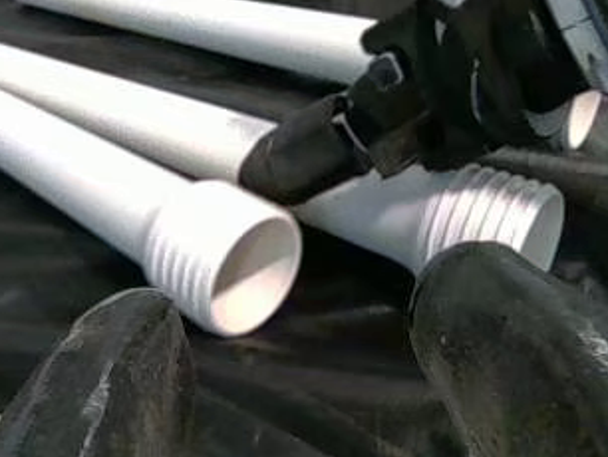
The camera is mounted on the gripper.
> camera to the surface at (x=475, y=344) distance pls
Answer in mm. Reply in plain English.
The estimated depth of the surface at (x=475, y=344) from the camera is 90 millimetres.
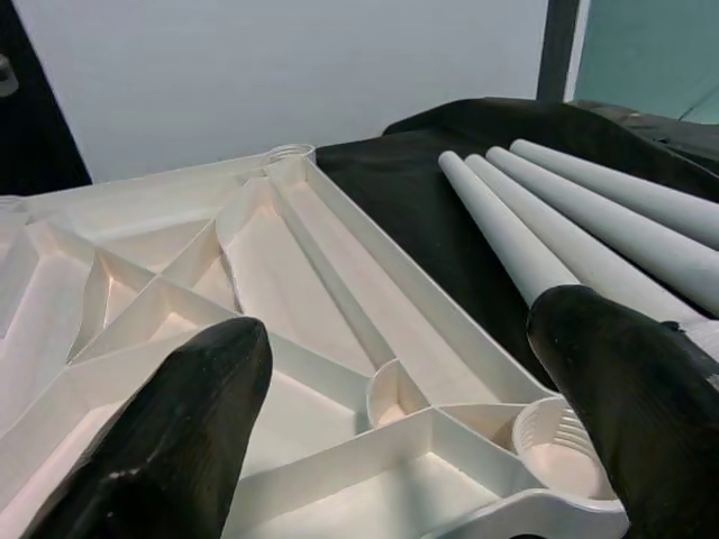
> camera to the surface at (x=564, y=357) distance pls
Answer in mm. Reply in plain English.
The estimated depth of the surface at (x=564, y=357) from the camera is 90 millimetres.
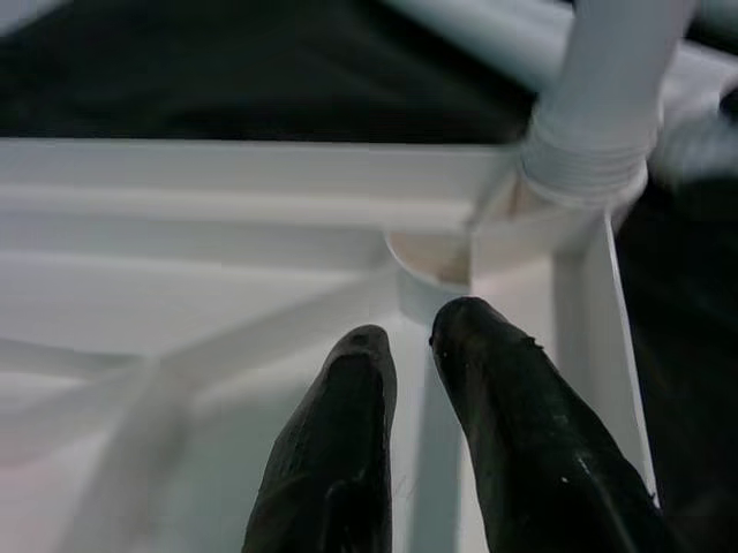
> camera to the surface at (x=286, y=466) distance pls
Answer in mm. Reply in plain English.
The estimated depth of the surface at (x=286, y=466) from the camera is 62 millimetres.
